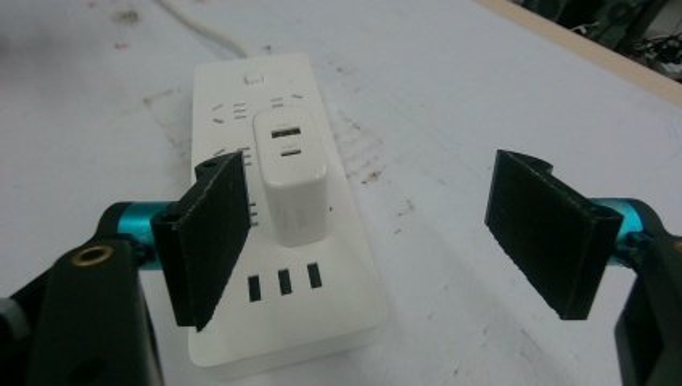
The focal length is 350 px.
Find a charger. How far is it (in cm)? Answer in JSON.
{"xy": [295, 172], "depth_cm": 14.0}
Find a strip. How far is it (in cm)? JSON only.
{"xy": [288, 320], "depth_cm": 15.1}
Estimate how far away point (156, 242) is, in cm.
7.3
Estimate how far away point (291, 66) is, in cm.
26.2
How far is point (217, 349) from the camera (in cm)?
14.3
